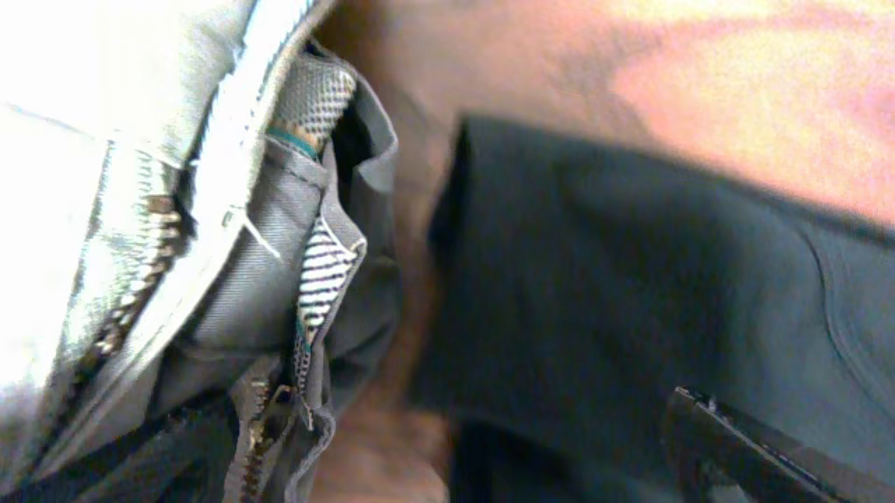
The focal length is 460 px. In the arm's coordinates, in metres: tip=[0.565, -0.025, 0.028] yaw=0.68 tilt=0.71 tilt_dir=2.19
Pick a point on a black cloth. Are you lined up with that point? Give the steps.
Black cloth: at (645, 278)
Spot straight below the gripper: (441, 400)
Gap right in the picture ≈ 0.061 m
Gap up in the picture ≈ 0.036 m
Picture right, in the arm's axes = (cos(yaw), sin(yaw)) = (cos(0.68), sin(0.68)) = (0.778, 0.629)
Picture up, in the arm's axes = (-sin(yaw), cos(yaw)) = (-0.629, 0.778)
Move = gap right * picture right + gap up * picture up = 0.061 * (0.778, 0.629) + 0.036 * (-0.629, 0.778) = (0.025, 0.066) m
Target = tip + move = (0.565, -0.025) + (0.025, 0.066) = (0.590, 0.041) m
Length of the move = sqrt(0.025^2 + 0.066^2) = 0.071 m
Lined up (within 0.02 m)? 0.071 >= 0.02, so no
